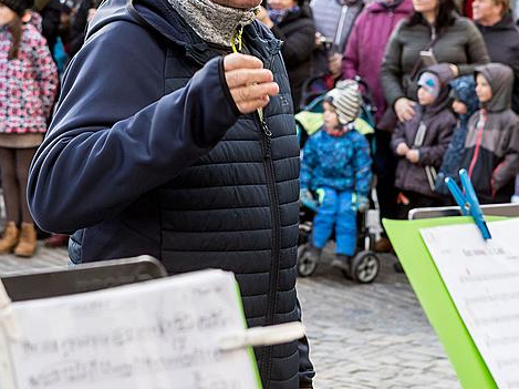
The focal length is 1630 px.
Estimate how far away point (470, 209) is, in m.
3.143
